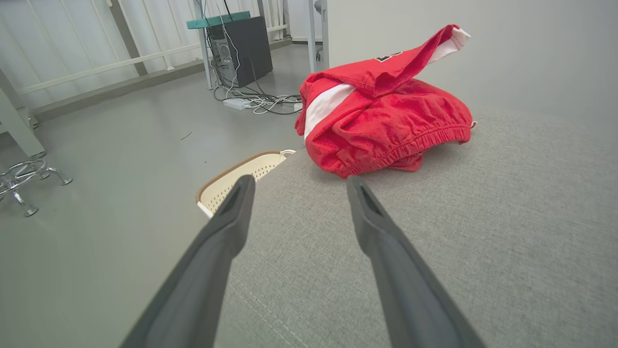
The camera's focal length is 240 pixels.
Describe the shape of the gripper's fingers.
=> Long and tapered
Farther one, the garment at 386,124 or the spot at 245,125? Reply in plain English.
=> It's the spot at 245,125.
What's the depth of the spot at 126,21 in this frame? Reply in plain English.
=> That's 169.7 centimetres.
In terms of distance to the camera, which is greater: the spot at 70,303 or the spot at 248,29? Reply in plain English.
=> Farther: the spot at 248,29
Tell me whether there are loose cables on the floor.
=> Yes, there are tangled cables on the floor near the dark box.
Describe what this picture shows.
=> A gripper's two dark fingers point toward a crumpled red and white garment on a grey surface, with a grey floor, a cream basket-like object and a dark box with cables beyond it.
